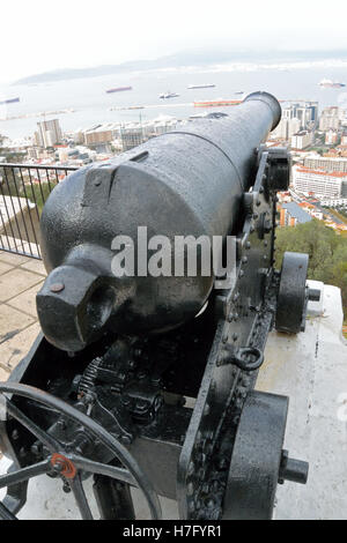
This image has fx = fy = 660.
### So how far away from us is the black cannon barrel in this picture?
3.71 meters.

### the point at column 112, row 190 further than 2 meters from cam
Yes.

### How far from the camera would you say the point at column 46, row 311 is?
3.41 meters.

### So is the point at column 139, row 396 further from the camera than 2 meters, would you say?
Yes.

